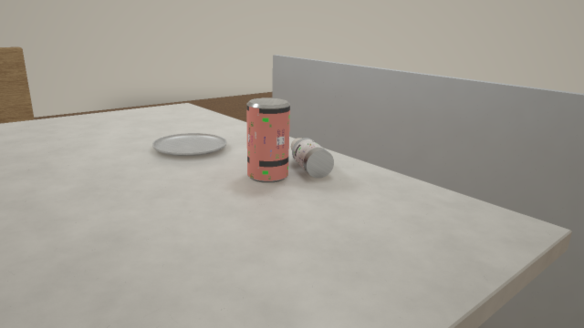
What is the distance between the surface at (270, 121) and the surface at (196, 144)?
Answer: roughly 10 inches
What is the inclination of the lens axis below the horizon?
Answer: roughly 19 deg
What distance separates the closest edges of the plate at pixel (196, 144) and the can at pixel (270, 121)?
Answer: roughly 4 inches
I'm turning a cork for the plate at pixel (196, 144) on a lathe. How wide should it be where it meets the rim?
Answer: roughly 5 inches
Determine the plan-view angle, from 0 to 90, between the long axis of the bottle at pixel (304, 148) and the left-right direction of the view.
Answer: roughly 72 deg
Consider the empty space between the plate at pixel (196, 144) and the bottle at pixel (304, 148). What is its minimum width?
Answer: roughly 5 inches
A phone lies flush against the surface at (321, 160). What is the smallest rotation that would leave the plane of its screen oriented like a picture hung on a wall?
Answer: roughly 0 deg
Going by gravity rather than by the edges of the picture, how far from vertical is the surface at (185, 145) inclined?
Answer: roughly 90 deg
